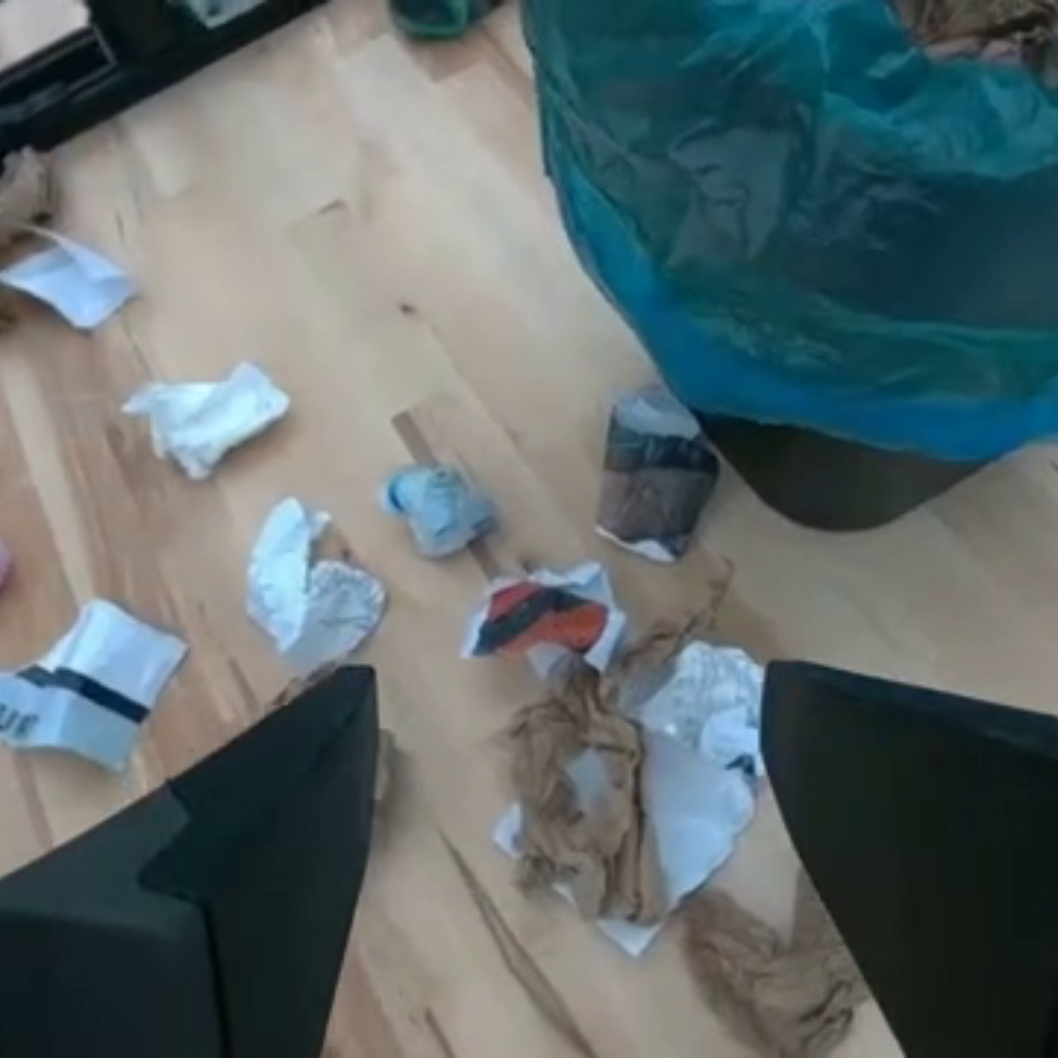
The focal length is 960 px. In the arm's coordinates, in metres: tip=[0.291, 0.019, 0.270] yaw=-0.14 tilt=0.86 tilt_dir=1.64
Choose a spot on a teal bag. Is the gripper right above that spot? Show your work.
Teal bag: pixel (941, 260)
Where the gripper would land: (686, 922)
Gap right in the picture ≈ 0.075 m
Gap up in the picture ≈ 0.114 m
Picture right, in the arm's axes = (cos(yaw), sin(yaw)) = (cos(-0.14), sin(-0.14)) = (0.990, -0.140)
Picture up, in the arm's axes = (-sin(yaw), cos(yaw)) = (0.140, 0.990)
Move = gap right × picture right + gap up × picture up = 0.075 × (0.990, -0.140) + 0.114 × (0.140, 0.990) = (0.090, 0.102) m
Target = tip + move = (0.291, 0.019) + (0.090, 0.102) = (0.381, 0.121) m
Length of the move = √(0.090² + 0.102²) = 0.136 m
Lined up (within 0.02 m)? 0.136 ≥ 0.02, so no
